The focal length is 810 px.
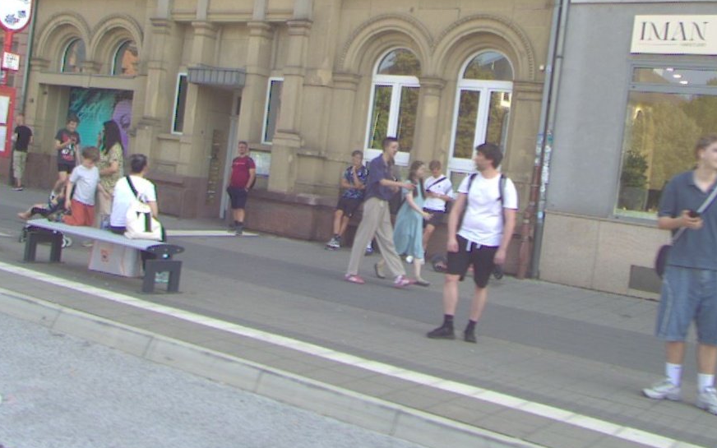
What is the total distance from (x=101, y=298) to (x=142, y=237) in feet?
3.48

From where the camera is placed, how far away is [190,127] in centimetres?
1679

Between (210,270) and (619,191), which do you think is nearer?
(210,270)

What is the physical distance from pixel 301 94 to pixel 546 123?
15.6 feet

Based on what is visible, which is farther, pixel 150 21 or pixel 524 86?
pixel 150 21

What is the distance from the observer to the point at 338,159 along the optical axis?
15239mm

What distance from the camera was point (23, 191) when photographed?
19.1 metres

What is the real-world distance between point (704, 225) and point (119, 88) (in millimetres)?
15254

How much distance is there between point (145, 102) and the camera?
17583mm

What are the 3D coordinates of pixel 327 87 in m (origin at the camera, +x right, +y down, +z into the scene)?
(-0.59, -2.48, 15.15)

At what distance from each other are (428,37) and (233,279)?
21.5 feet

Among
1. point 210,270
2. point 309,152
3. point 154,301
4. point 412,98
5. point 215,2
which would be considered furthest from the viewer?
point 412,98

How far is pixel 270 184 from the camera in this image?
15420 mm

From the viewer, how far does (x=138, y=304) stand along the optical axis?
688 centimetres

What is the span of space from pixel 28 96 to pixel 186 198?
6.33 meters

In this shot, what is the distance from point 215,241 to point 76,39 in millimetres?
9370

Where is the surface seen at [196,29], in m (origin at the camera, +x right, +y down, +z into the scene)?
(-3.36, -3.90, 16.70)

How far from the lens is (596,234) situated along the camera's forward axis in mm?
12610

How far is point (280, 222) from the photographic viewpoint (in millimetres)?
15344

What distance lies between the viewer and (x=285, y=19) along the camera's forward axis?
51.1 ft

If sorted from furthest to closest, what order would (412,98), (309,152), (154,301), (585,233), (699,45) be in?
1. (412,98)
2. (309,152)
3. (585,233)
4. (699,45)
5. (154,301)

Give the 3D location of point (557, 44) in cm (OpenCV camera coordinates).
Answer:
(320, -279, 1304)

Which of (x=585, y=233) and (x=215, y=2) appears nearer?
(x=585, y=233)
